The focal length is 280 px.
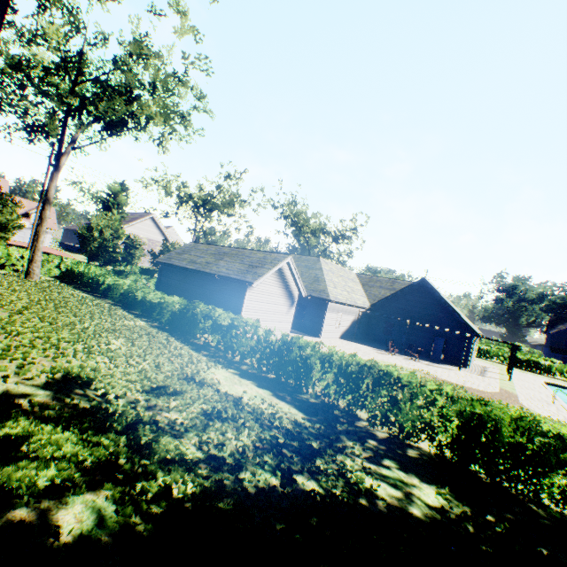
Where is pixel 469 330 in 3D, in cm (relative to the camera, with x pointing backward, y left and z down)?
(-2652, -1736, 435)

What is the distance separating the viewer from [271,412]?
24.7 ft

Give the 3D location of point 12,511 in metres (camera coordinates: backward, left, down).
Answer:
(-2.58, 2.46, 2.07)

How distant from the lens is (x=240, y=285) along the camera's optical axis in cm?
1705

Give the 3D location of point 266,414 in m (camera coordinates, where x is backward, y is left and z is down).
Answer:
(-7.44, 0.45, 3.43)

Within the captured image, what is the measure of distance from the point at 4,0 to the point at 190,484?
14.8 meters

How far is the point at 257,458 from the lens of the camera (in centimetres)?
497

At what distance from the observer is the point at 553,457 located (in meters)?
5.97

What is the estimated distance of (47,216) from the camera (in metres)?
21.2

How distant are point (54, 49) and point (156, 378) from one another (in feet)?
79.0

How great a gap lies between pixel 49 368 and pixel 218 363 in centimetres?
610

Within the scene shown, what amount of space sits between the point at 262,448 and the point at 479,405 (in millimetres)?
5320

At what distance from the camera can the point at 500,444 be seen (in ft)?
20.9

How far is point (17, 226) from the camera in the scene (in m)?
24.5

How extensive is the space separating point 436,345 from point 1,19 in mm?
33800

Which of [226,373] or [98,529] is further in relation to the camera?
[226,373]

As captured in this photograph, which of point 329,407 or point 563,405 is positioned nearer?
point 329,407

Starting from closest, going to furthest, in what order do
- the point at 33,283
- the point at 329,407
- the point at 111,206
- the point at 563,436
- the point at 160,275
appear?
1. the point at 563,436
2. the point at 329,407
3. the point at 33,283
4. the point at 160,275
5. the point at 111,206

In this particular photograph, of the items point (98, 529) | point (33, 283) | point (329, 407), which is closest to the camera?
point (98, 529)

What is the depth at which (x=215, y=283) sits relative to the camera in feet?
60.5

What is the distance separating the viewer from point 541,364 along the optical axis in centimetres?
3656

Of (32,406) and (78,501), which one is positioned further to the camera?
(32,406)

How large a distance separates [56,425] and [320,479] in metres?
4.24
